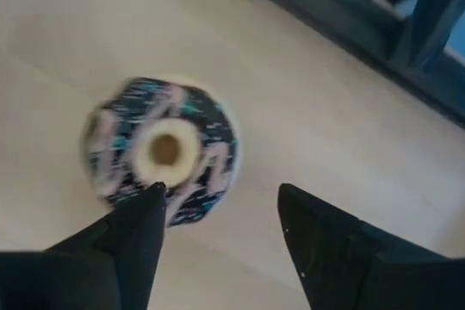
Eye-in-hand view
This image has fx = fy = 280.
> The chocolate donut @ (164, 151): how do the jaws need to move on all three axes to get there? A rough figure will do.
Looks like 3 cm left, 1 cm up and 4 cm forward.
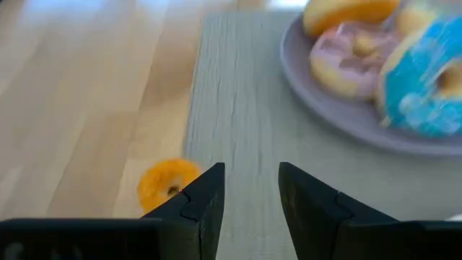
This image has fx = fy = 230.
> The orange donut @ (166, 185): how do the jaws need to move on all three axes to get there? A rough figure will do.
Looks like 6 cm left, 3 cm down and 4 cm forward.
